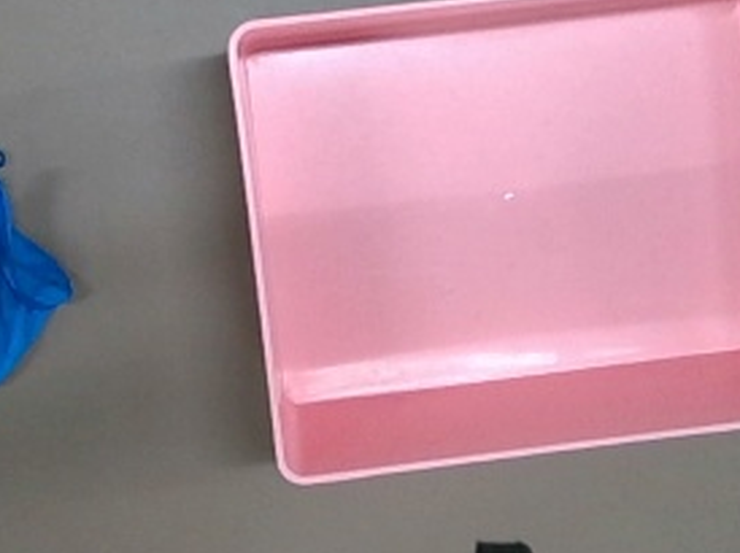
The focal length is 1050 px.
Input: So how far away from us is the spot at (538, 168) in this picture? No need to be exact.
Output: 64 cm
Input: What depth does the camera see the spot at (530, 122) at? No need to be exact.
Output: 63 cm
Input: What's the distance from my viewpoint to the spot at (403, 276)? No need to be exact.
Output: 64 cm
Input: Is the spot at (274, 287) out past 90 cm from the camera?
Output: no
